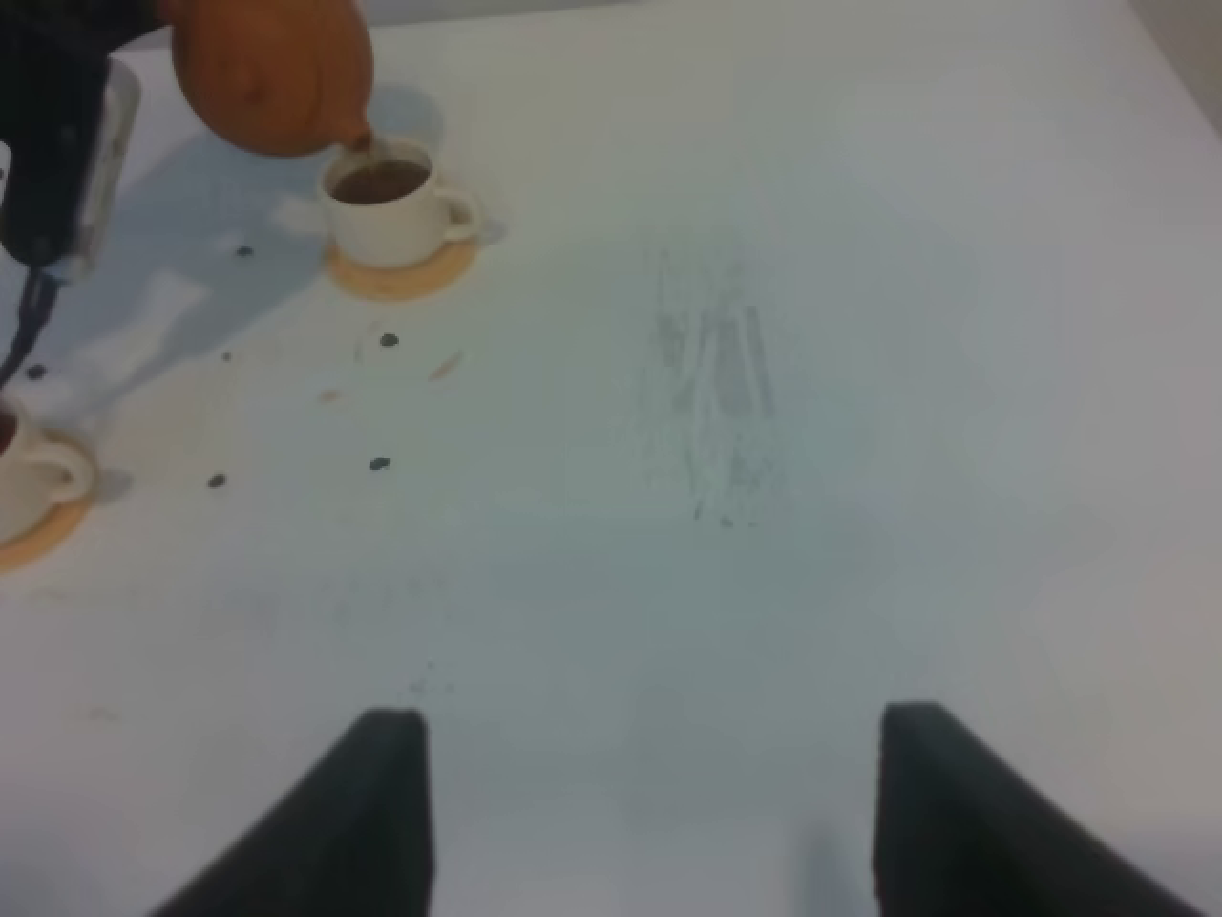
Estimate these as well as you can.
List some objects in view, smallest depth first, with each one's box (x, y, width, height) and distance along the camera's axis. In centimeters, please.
- white coffee cup: [0, 395, 95, 149]; 44.7 cm
- round wooden coaster: [0, 430, 95, 143]; 46.1 cm
- white coffee cup: [319, 138, 164, 131]; 52.5 cm
- round wooden coaster: [325, 243, 152, 59]; 54.7 cm

